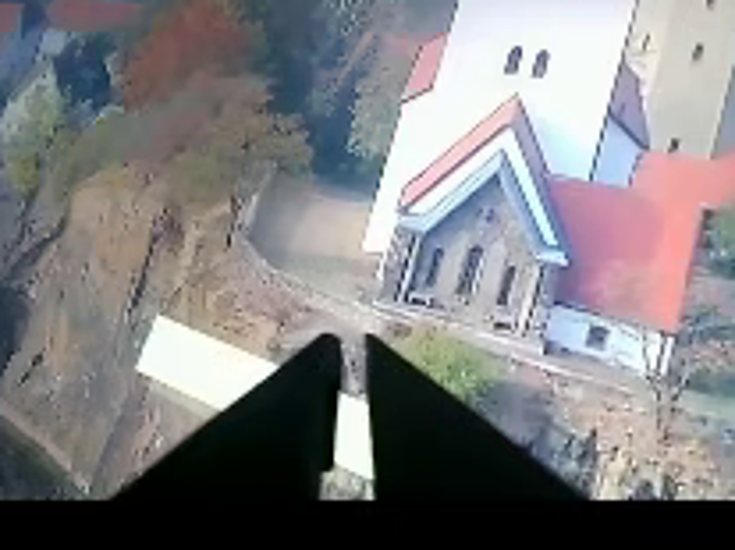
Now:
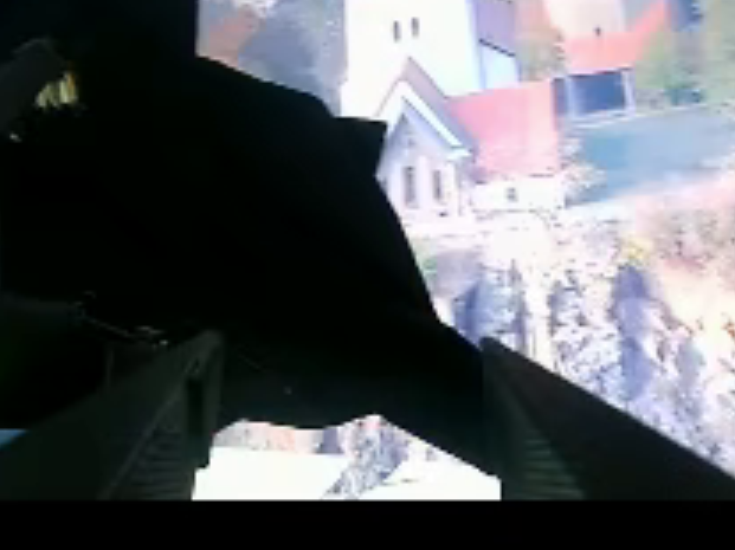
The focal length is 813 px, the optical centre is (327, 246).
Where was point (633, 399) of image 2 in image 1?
out of view
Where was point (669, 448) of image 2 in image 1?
on the gripper
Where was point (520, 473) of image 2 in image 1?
on the gripper
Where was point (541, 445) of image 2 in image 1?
on the gripper
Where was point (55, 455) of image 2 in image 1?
on the gripper
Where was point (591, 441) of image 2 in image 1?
on the gripper
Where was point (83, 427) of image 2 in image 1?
on the gripper
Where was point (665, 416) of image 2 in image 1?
out of view
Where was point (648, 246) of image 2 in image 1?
out of view
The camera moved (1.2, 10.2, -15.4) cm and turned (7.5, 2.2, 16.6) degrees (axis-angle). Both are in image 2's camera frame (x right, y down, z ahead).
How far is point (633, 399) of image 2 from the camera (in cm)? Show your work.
Match in image 1: out of view, so can't triangulate
Depth by eye: about 53.0 cm
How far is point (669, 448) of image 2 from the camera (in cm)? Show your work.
Match in image 1: it moves with the camera, so can't triangulate
Depth by eye: about 11.4 cm
